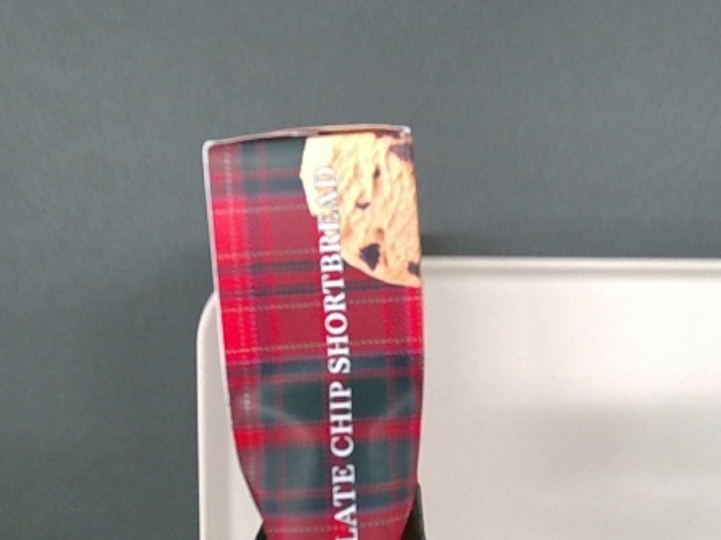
Give the depth of the box at (323, 347) relative to the camera. [inches]
4.8 inches
Which object has the greater depth, point (545, 397) or point (233, 357)?
Point (545, 397)
How far is point (456, 108) from me, looking through this camera in inches?
10.1 inches
how far away is the box at (323, 347) from point (545, 397)
[inches]
6.3 inches
Depth to point (293, 113), please. [inches]
10.0 inches
camera to point (69, 179) distance pls
[inches]
9.9 inches
